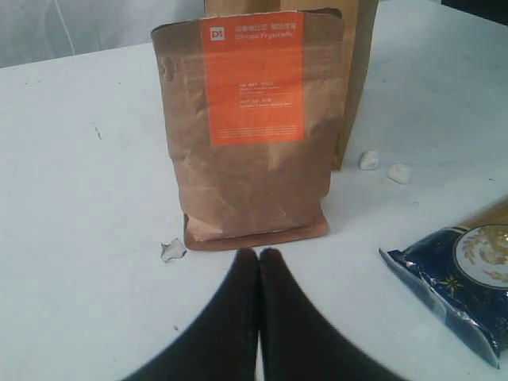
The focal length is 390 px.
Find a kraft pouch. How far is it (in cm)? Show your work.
Position in the image: (255, 127)
Edge pixels: (168, 139), (340, 118)
Span in pixels = sqrt((340 - 168)**2 + (139 - 118)**2) = 173 px
Actual span ~ 11.7 cm
Distance = focal length * actual span / span in pixels = 390 * 11.7 / 173 = 26.4 cm
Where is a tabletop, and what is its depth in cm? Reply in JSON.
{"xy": [79, 198], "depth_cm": 36.5}
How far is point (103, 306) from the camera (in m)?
0.280
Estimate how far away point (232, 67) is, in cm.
23.7
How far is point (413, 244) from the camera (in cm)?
29.8
